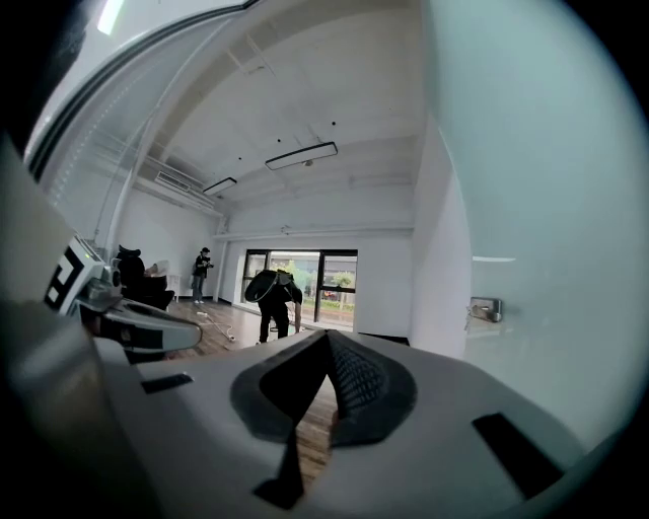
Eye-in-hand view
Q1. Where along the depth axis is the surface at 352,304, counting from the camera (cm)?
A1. It's 319.7 cm away.

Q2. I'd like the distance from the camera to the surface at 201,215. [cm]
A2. It's about 413.8 cm away.

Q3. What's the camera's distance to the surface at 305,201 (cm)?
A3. That's 363.0 cm.

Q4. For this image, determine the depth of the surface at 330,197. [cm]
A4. That's 338.7 cm.

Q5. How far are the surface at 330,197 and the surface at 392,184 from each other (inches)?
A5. It's about 55.1 in.

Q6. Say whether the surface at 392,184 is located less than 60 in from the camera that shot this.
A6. nope

